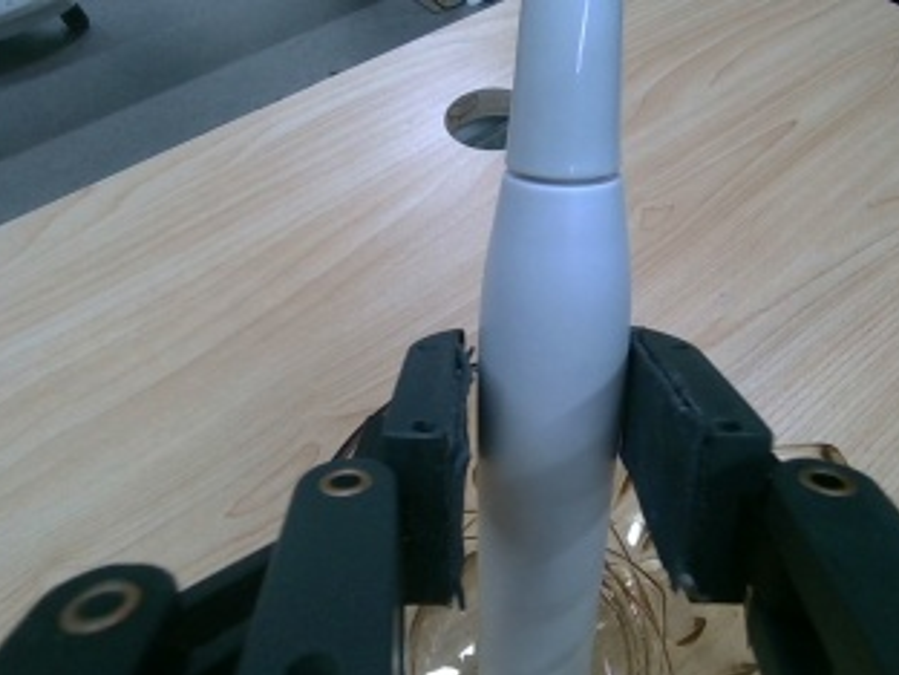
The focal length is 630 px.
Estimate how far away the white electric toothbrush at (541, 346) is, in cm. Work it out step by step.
Actual span ≈ 2.1 cm
Edges: (479, 346), (626, 346)
Apparent span = 626 - 479 = 147 px
Depth = focal length * actual span / apparent span = 630 * 2.1 / 147 = 9.0 cm
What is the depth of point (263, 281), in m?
0.260
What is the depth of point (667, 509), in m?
0.080
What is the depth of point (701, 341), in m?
0.238
